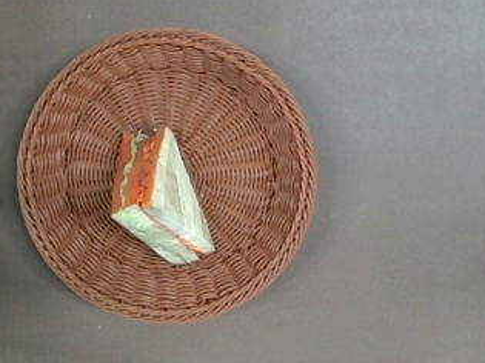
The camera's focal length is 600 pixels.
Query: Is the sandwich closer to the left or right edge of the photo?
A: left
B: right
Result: A: left
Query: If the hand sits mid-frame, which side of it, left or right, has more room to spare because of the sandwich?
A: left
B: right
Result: B: right
